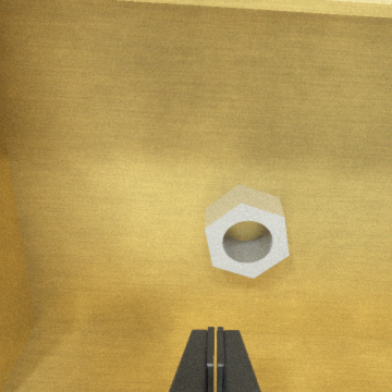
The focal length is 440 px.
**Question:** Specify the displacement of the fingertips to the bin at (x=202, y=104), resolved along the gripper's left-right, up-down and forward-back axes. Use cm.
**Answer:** 0.7 centimetres to the left, 6.3 centimetres up, 8.7 centimetres forward.

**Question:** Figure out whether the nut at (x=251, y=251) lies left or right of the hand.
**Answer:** Right.

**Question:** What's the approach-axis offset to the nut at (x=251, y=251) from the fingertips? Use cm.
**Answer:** About 8.1 centimetres.

